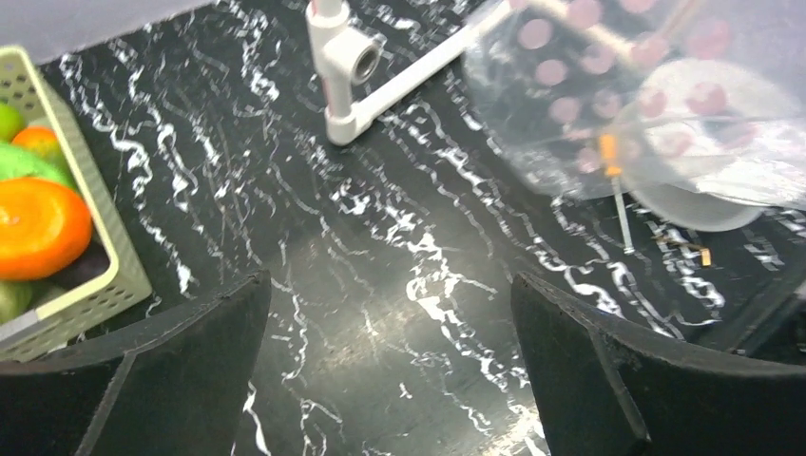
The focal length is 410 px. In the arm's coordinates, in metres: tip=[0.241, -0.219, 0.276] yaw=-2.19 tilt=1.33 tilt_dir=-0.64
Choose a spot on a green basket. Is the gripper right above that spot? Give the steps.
Green basket: pixel (76, 309)
Spot straight below the gripper: (372, 372)
Gap right in the picture ≈ -0.249 m
Gap up in the picture ≈ 0.039 m
Picture right, in the arm's axes = (cos(yaw), sin(yaw)) = (cos(-2.19), sin(-2.19)) = (-0.580, -0.814)
Picture up, in the arm's axes = (-sin(yaw), cos(yaw)) = (0.814, -0.580)
Move = gap right × picture right + gap up × picture up = -0.249 × (-0.580, -0.814) + 0.039 × (0.814, -0.580) = (0.176, 0.180) m
Target = tip + move = (0.241, -0.219) + (0.176, 0.180) = (0.417, -0.039) m
Length of the move = √(0.176² + 0.180²) = 0.252 m
Lined up (within 0.02 m)? 0.252 ≥ 0.02, so no
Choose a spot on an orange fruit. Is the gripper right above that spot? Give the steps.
Orange fruit: pixel (46, 218)
Spot straight below the gripper: (372, 372)
Gap right in the picture ≈ -0.254 m
Gap up in the picture ≈ 0.094 m
Picture right, in the arm's axes = (cos(yaw), sin(yaw)) = (cos(-2.19), sin(-2.19)) = (-0.580, -0.814)
Picture up, in the arm's axes = (-sin(yaw), cos(yaw)) = (0.814, -0.580)
Move = gap right × picture right + gap up × picture up = -0.254 × (-0.580, -0.814) + 0.094 × (0.814, -0.580) = (0.224, 0.152) m
Target = tip + move = (0.241, -0.219) + (0.224, 0.152) = (0.465, -0.067) m
Length of the move = √(0.224² + 0.152²) = 0.271 m
Lined up (within 0.02 m)? 0.271 ≥ 0.02, so no
